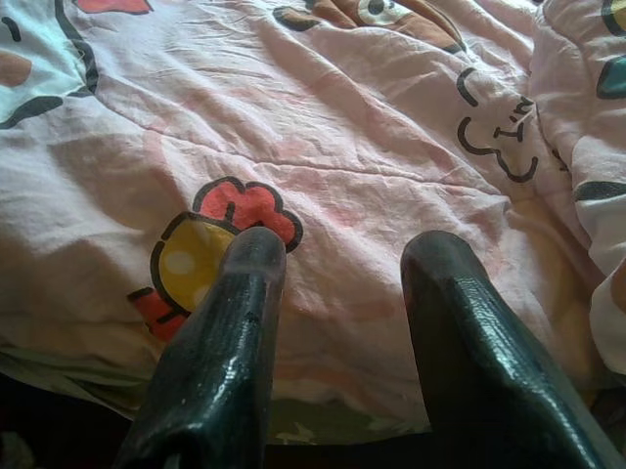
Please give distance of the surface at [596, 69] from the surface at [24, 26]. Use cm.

Roughly 37.8 cm in a straight line.

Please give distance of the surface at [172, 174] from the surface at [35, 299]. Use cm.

Roughly 10.0 cm in a straight line.

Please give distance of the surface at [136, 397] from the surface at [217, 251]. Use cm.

Roughly 20.0 cm in a straight line.

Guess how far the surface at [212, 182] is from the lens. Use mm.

221 mm from the camera.

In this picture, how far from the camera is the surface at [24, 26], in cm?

About 28.5 cm.

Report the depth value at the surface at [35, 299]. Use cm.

21.3 cm, roughly.

